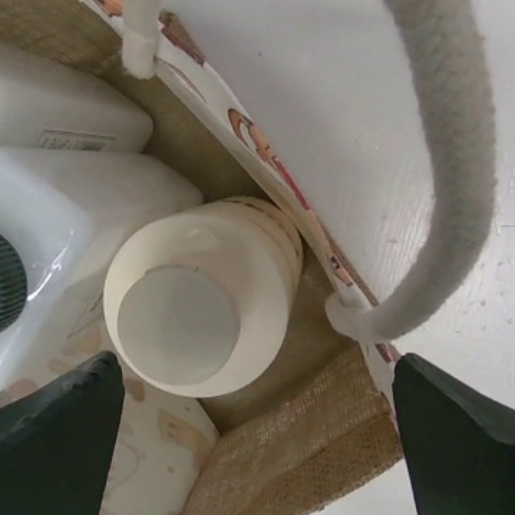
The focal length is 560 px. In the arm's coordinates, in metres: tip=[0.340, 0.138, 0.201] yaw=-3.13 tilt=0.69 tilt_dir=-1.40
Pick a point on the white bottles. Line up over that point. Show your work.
White bottles: pixel (19, 213)
Where the gripper would land: (277, 318)
Offset right in the image ≈ -0.077 m
Offset up in the image ≈ 0.038 m
Image right, in the arm's axes = (cos(yaw), sin(yaw)) = (cos(-3.13), sin(-3.13)) = (-1.000, -0.012)
Image up, in the arm's axes = (-sin(yaw), cos(yaw)) = (0.012, -1.000)
Move = offset right * image right + offset up * image up = -0.077 * (-1.000, -0.012) + 0.038 * (0.012, -1.000) = (0.077, -0.037) m
Goal = tip + move = (0.340, 0.138) + (0.077, -0.037) = (0.417, 0.101) m
Distance to move = sqrt(0.077^2 + (-0.037)^2) = 0.085 m
Lined up before moving (within 0.02 m)? 0.085 >= 0.02, so no
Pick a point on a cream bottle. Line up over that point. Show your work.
Cream bottle: pixel (191, 314)
Where the gripper would land: (277, 318)
Offset right in the image ≈ -0.026 m
Offset up in the image ≈ 0.005 m
Image right, in the arm's axes = (cos(yaw), sin(yaw)) = (cos(-3.13), sin(-3.13)) = (-1.000, -0.012)
Image up, in the arm's axes = (-sin(yaw), cos(yaw)) = (0.012, -1.000)
Move = offset right * image right + offset up * image up = -0.026 * (-1.000, -0.012) + 0.005 * (0.012, -1.000) = (0.026, -0.005) m
Goal = tip + move = (0.340, 0.138) + (0.026, -0.005) = (0.366, 0.133) m
Distance to move = sqrt(0.026^2 + (-0.005)^2) = 0.026 m
Lined up before moving (within 0.02 m)? 0.026 >= 0.02, so no
